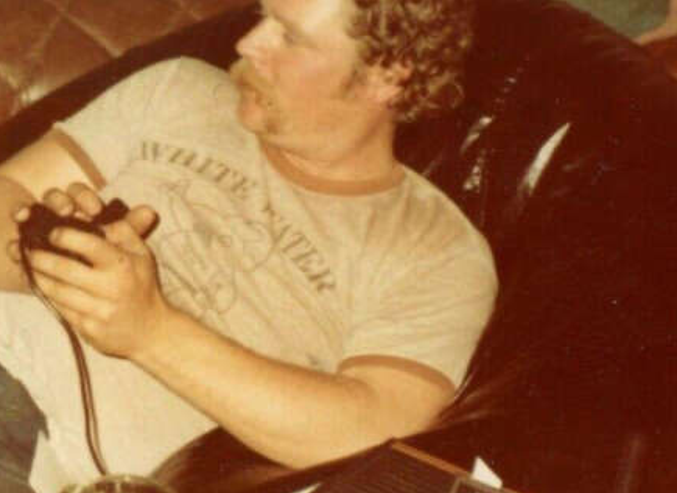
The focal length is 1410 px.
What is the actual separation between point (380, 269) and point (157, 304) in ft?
1.04

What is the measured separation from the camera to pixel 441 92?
6.21 feet

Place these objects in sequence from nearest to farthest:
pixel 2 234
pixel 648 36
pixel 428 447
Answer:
1. pixel 428 447
2. pixel 2 234
3. pixel 648 36

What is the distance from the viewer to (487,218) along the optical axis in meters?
1.88

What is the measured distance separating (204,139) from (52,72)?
1009mm

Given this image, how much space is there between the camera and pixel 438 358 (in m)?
1.61

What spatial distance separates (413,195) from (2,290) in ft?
1.76

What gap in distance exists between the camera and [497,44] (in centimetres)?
200

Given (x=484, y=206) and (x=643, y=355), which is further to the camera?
(x=484, y=206)

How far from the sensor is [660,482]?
133cm

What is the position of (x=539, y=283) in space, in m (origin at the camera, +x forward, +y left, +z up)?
(1.72, -0.24, -0.04)

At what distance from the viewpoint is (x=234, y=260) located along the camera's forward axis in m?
1.75

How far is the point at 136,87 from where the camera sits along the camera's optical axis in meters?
1.87

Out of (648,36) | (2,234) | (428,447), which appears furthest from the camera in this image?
(648,36)

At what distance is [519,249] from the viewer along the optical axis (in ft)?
5.96

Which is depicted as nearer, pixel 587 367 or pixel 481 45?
pixel 587 367

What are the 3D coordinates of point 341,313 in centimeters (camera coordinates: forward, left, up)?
(174, 0, -8)

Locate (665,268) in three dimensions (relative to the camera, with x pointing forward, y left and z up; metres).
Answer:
(1.57, -0.35, -0.02)

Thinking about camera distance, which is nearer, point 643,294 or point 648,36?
point 643,294

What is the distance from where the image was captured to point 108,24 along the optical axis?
2.82 meters

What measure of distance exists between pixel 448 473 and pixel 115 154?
77 centimetres

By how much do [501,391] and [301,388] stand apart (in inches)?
8.4

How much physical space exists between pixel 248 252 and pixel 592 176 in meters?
0.43
